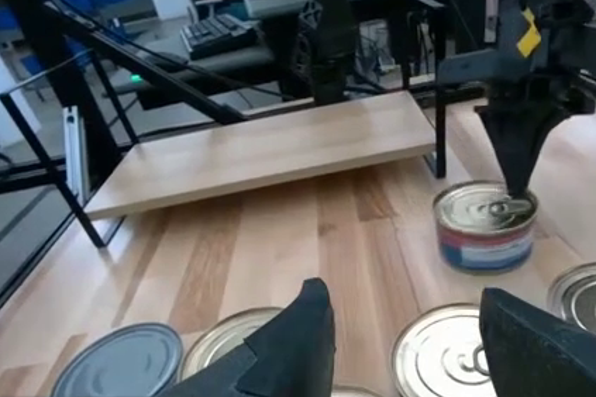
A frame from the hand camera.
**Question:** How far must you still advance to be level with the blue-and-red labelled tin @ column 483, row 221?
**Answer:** 0.253 meters

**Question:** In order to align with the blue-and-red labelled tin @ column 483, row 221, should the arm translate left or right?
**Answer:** right

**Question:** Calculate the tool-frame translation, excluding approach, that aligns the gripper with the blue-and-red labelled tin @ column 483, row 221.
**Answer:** right 0.084 meters, then down 0.070 meters

